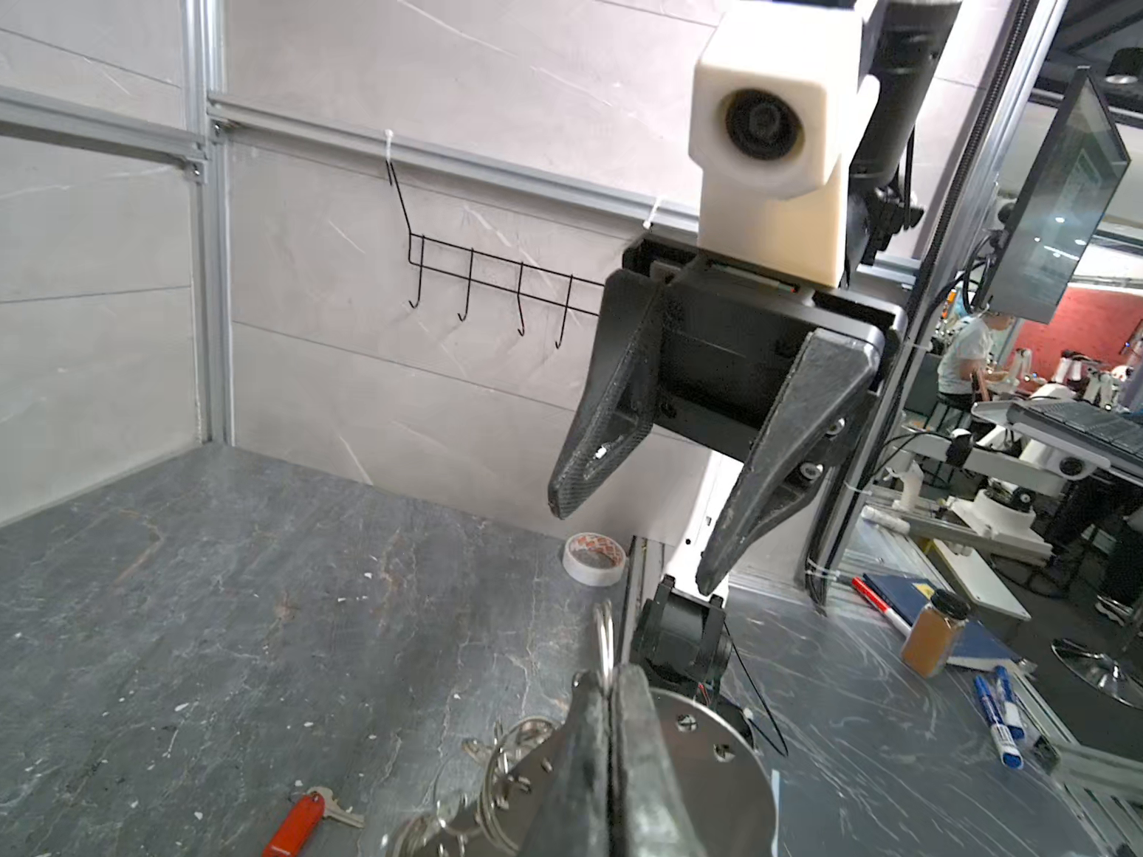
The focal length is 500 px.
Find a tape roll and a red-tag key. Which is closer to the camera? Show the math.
Tape roll: at (595, 561), depth ≈ 73.0 cm
Red-tag key: at (314, 807), depth ≈ 37.8 cm
Compare the depths: 37.8 < 73.0
Closer: red-tag key
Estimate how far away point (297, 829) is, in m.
0.363
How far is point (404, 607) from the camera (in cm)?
58.3
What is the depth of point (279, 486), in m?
0.740
